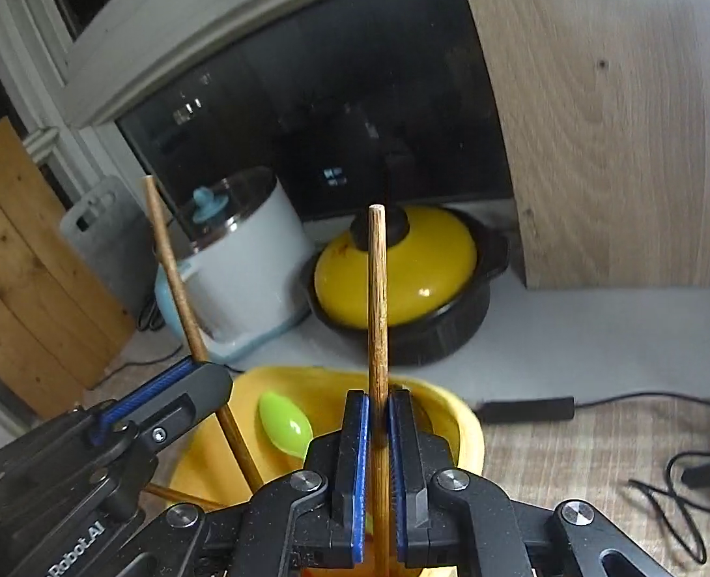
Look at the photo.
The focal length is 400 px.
[request] How far back from the lens is the spot at pixel (240, 541)? Report lengths in mm. Roughly is fine. Format: JSON
[reply] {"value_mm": 62}
[request] How far back from the lens is the spot at pixel (584, 202)? Report lengths in mm. Roughly is fine. Format: JSON
[reply] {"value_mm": 288}
[request] How far back from the lens is the spot at pixel (356, 26)? Report lengths in mm. Roughly is fine. Format: JSON
[reply] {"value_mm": 359}
[request] How far back from the lens is the spot at pixel (271, 131)? Report lengths in mm. Roughly is fine. Format: JSON
[reply] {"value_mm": 498}
[request] How far back from the lens is the spot at pixel (431, 443)? Report lengths in mm. Roughly is fine. Format: JSON
[reply] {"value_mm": 94}
[request] How far back from the lens is the spot at pixel (584, 492)? Report lengths in mm. Roughly is fine. Format: JSON
[reply] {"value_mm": 210}
